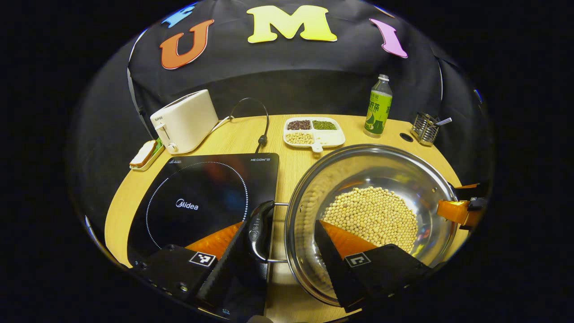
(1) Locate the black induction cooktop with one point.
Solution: column 202, row 197
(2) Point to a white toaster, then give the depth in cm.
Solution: column 183, row 120, 29.0cm
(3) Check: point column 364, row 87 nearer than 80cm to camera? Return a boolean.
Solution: True
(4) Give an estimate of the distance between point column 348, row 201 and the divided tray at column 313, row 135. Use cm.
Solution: Approximately 20.5cm.
